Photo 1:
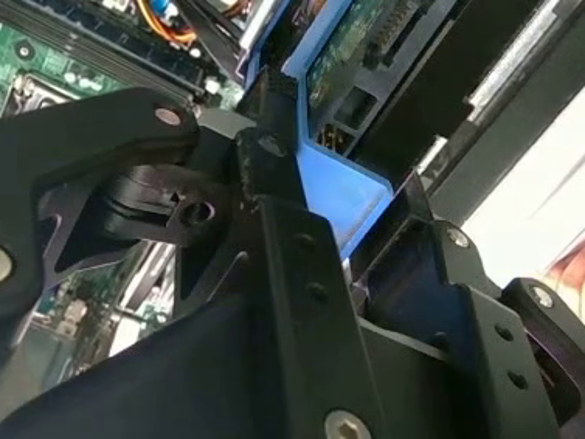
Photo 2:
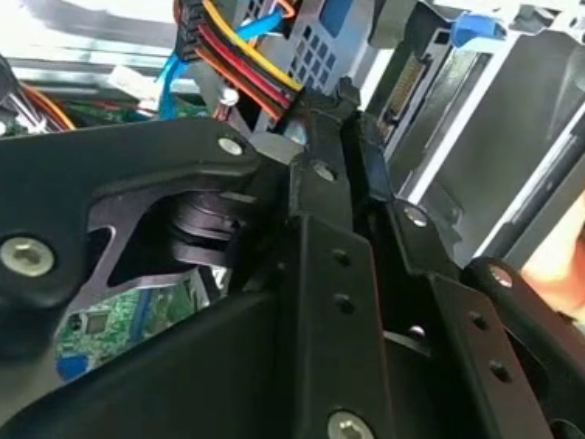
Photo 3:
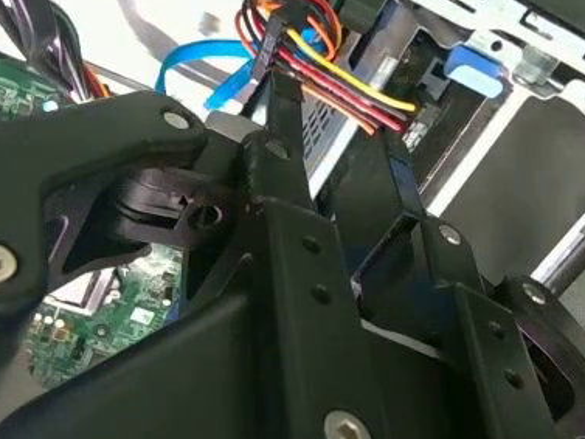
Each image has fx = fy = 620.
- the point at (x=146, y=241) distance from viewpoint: 4.3 inches
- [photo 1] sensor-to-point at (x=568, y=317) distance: 4.7 inches
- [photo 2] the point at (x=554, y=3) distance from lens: 6.5 inches
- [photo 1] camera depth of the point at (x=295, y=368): 2.8 inches
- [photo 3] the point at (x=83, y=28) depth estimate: 12.4 inches
